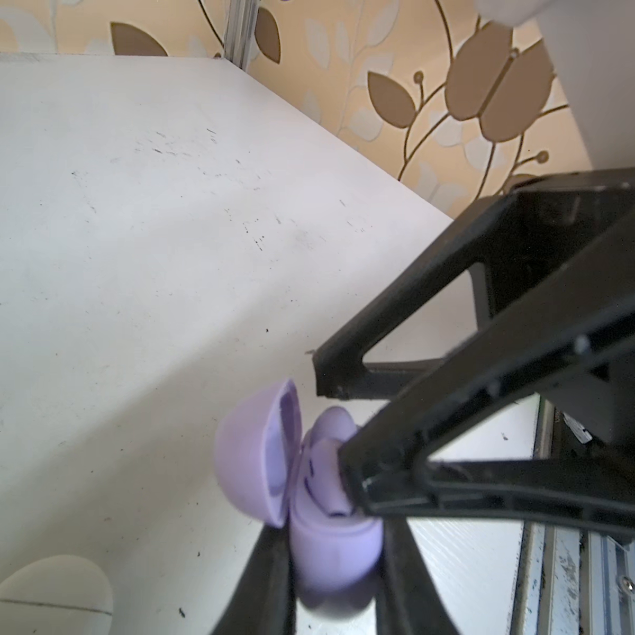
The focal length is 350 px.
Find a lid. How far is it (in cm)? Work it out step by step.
Pixel: (258, 435)
Opposite edges: (215, 440), (298, 456)
Size in pixels = √((298 - 215)² + (456 - 440)²) = 85 px
True size ≈ 2.0 cm
Distance from the camera = focal length · true size / size in pixels = 350 · 2.0 / 85 = 8.2 cm
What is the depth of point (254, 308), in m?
0.306
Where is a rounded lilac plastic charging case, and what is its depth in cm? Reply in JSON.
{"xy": [279, 477], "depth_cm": 7.8}
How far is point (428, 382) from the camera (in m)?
0.068
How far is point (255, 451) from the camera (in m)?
0.074
